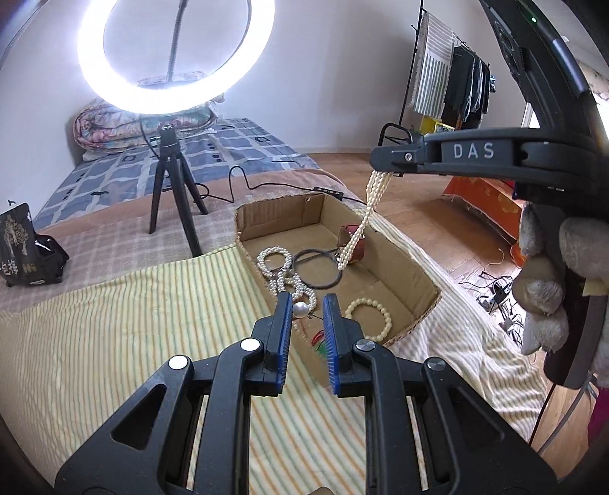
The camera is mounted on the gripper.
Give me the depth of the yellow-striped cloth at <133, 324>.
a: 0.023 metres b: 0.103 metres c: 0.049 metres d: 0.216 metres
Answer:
d: 0.216 metres
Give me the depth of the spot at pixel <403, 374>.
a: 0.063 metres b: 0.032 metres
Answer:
a: 0.063 metres
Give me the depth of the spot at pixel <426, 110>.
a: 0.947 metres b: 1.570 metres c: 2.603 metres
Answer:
b: 1.570 metres
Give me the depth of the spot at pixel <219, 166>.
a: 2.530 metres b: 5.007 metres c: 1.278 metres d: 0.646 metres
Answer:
d: 0.646 metres
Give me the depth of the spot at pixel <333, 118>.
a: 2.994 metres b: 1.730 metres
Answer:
b: 1.730 metres
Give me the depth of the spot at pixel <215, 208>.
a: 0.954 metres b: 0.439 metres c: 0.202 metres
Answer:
b: 0.439 metres
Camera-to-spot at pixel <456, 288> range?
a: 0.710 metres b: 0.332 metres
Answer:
b: 0.332 metres
